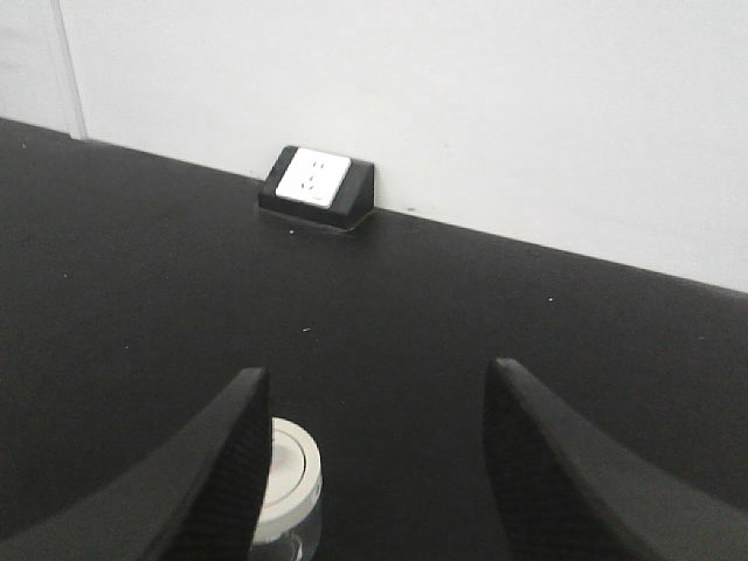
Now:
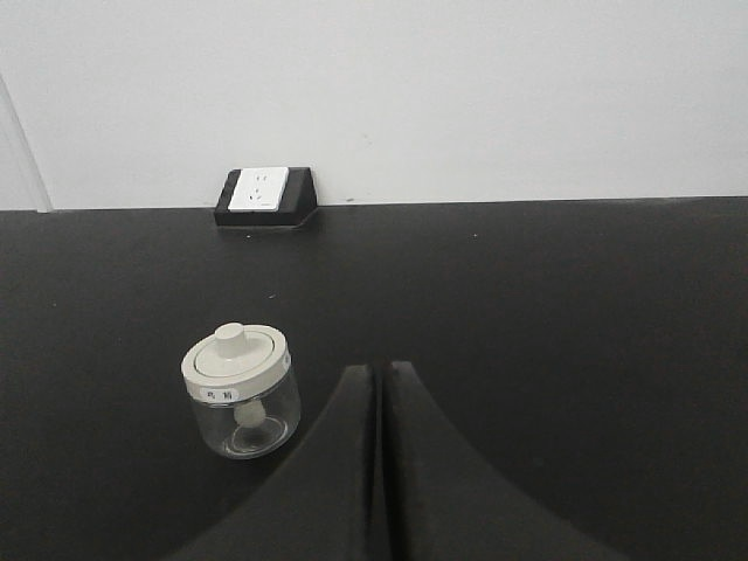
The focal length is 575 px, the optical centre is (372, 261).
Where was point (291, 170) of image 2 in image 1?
[353, 163]
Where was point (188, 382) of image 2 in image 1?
hidden
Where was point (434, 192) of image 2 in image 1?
[509, 225]
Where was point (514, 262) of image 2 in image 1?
[595, 353]
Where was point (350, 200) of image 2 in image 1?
[411, 209]
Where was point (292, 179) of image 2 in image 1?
[352, 175]
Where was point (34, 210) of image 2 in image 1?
[67, 134]
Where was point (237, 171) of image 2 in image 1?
[293, 148]
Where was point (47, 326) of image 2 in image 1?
[51, 305]
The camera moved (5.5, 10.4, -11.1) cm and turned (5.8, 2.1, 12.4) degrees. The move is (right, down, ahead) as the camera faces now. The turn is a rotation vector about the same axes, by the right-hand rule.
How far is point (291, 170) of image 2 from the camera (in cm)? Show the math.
Same point in image 1: (353, 163)
Lens distortion: small
Without the rotation = (353, 163) rotated by (-5.8, -2.1, -12.4) degrees = (318, 230)
Parallax in y = 230 - 170 = 60 px
Pixels from centre = 230 - 261 = -31 px
Depth = (focal length * move down - pixels from centre * move ahead) / parallax = (575 * 10.4 - (-31) * (-11.1)) / 60 = (5980 - 344.1) / 60 = 5635.9 / 60 = 93.9 cm
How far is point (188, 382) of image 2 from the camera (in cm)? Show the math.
Same point in image 1: hidden, so can't triangulate
Depth by eye ~ 42.9 cm
